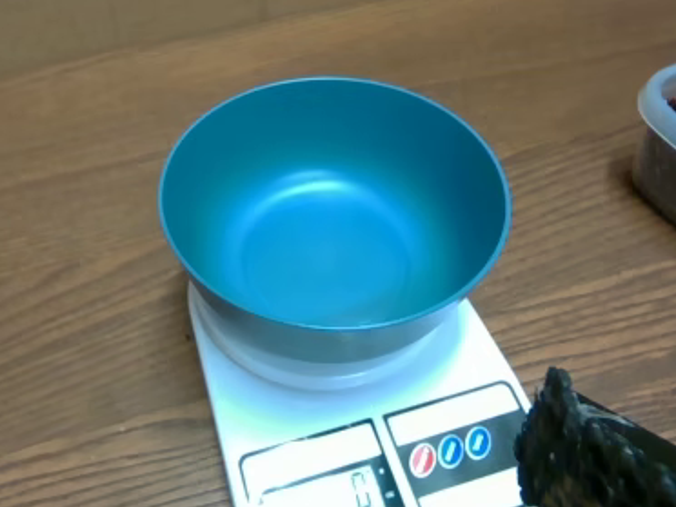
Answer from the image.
**How far left or right of the fingertips is the scale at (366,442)?
(A) 5.3 cm to the left (B) 5.3 cm to the right**
(B) 5.3 cm to the right

**Which way is the bright blue bowl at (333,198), left or right of the gripper jaws?
(A) right (B) left**
(A) right

**Using the camera on the wrist, should the hand be nudged up or down to point right at the scale?
(A) down (B) up**
(A) down

**how far do the fingers have to go forward to get to the scale
(A) 13.3 cm (B) 6.5 cm**
(A) 13.3 cm

